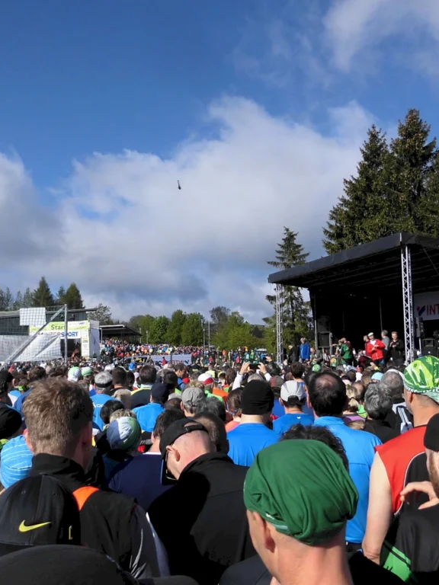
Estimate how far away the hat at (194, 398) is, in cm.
450.0
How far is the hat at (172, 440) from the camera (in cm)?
215.0
